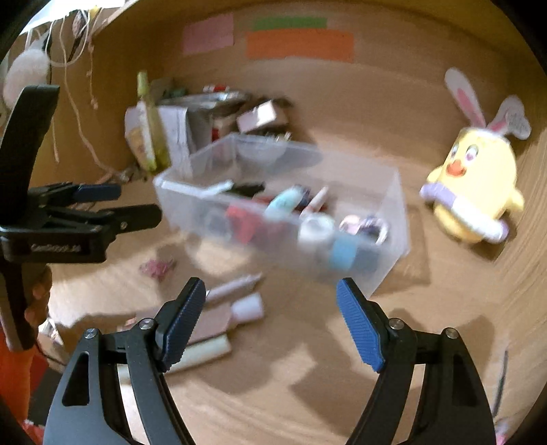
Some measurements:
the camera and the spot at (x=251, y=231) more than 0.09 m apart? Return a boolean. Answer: True
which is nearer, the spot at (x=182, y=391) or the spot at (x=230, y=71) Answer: spot at (x=182, y=391)
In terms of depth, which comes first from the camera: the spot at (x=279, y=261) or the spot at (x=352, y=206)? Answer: spot at (x=279, y=261)
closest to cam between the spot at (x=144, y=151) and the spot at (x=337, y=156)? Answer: spot at (x=337, y=156)
